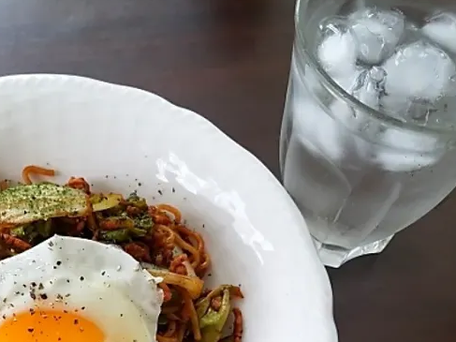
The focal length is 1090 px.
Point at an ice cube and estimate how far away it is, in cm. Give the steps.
Pixel: (418, 80)
Opposite edges: (392, 113), (440, 49)
Span in the image = √((440 − 392)² + (113 − 49)²) = 80 px
Real span ≈ 3.0 cm
Depth = focal length × real span / span in the image = 1090 × 3.0 / 80 = 40.9 cm
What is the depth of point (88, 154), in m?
0.428
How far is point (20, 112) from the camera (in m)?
0.418
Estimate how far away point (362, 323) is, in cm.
44.6
